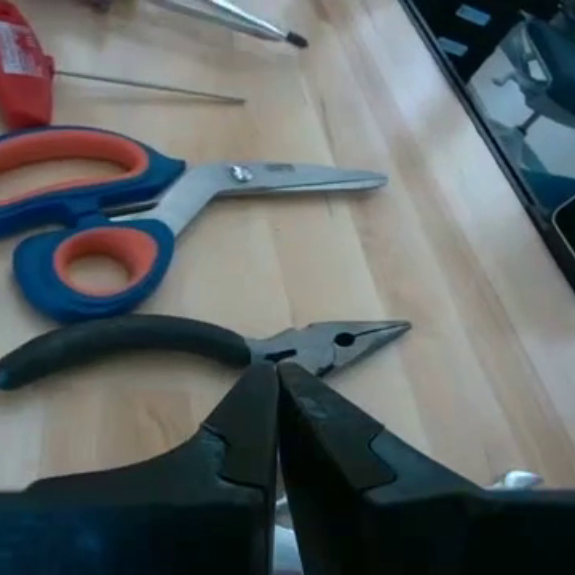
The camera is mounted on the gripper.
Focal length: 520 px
<question>Relative to the hand, does the red tool handle fall on the left or right?
[1] left
[2] right</question>
<answer>1</answer>
<question>In the approach direction, what's the distance between the fingertips and the red tool handle?
[1] 7.1 centimetres
[2] 12.1 centimetres</question>
<answer>2</answer>
